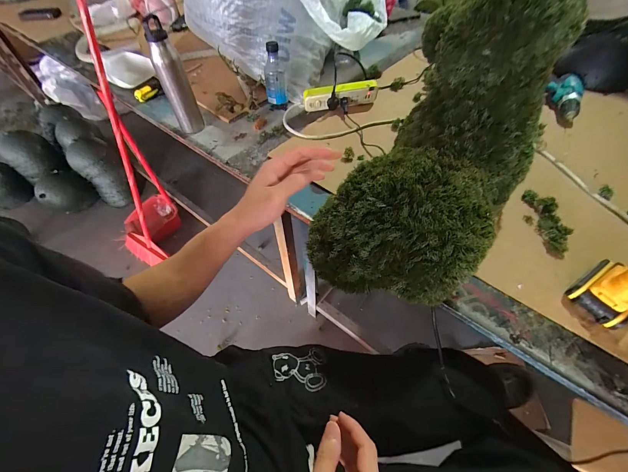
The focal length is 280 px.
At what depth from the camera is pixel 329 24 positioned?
65.4 cm

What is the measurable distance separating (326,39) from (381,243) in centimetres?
74.7

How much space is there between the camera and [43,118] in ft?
5.812

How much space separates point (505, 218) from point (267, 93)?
683mm

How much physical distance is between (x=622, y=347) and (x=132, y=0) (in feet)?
6.277

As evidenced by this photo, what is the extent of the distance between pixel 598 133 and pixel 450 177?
26.57 inches

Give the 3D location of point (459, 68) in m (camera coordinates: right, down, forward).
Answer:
(0.216, -0.250, 0.418)

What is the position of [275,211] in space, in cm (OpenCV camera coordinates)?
(-4.9, -3.1, 35.4)

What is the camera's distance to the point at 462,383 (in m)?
0.454

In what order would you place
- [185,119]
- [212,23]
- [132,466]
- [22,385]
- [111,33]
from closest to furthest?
[22,385] → [132,466] → [185,119] → [212,23] → [111,33]

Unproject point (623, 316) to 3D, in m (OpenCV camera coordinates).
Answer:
(0.456, 0.118, 0.413)

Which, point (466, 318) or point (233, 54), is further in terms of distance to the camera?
point (233, 54)

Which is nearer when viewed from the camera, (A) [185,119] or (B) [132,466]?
(B) [132,466]

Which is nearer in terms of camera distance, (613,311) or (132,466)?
(132,466)

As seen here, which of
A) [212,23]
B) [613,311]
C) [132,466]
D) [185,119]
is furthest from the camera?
[212,23]

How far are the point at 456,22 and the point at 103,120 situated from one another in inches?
104.93

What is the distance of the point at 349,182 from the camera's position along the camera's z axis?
1.450 feet

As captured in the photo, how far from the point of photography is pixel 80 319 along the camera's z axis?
9.97 inches

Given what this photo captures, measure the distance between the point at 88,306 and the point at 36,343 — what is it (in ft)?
0.202

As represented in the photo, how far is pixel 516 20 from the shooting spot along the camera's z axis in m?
0.358

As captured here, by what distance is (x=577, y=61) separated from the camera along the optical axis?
82.1 cm

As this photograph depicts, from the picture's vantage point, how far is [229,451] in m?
0.304

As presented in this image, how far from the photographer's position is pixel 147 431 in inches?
9.59
